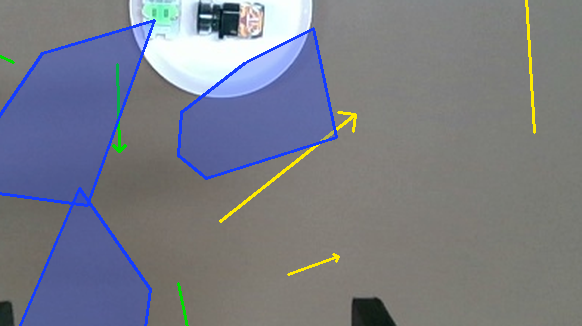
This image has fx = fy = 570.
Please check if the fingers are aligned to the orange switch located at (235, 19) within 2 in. no
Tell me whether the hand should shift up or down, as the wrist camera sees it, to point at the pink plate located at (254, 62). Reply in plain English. Going by the hand-eye camera, the hand must shift toward the pink plate located at (254, 62) up.
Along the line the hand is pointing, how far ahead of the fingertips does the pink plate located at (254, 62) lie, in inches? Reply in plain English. Counting only the direction the gripper points, the pink plate located at (254, 62) is ahead of the jaw tips by 17.4 in.
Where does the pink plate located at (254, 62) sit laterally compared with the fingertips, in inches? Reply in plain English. Laterally, the pink plate located at (254, 62) lies away from the gripper tips by 2.0 in to the right.
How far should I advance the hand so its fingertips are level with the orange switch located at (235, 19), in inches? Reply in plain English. The along-axis distance from the fingertips to the orange switch located at (235, 19) works out to 16.7 in.
